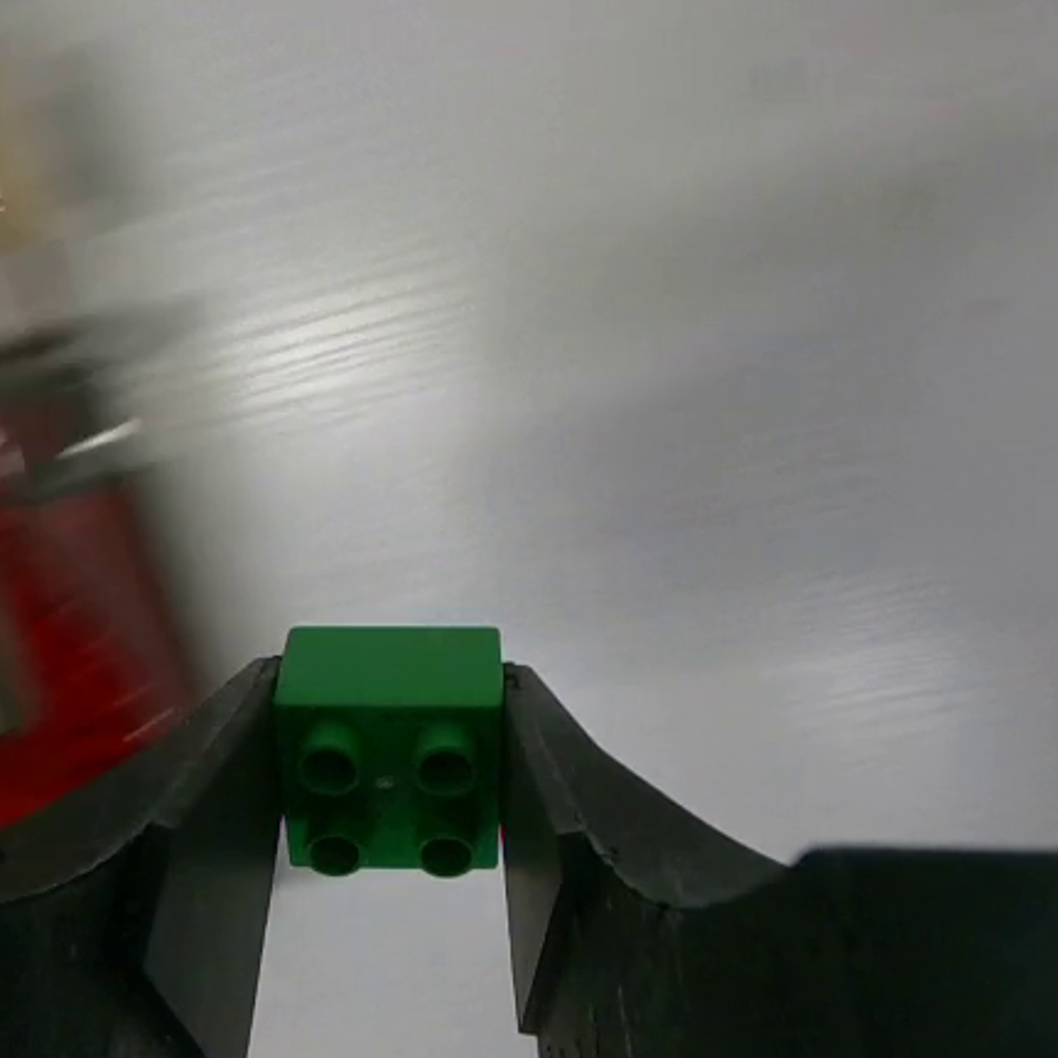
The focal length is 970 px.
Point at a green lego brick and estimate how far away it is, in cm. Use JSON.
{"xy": [389, 749], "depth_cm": 13.0}
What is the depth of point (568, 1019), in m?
0.071
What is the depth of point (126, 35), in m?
0.213
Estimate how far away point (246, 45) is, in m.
0.211
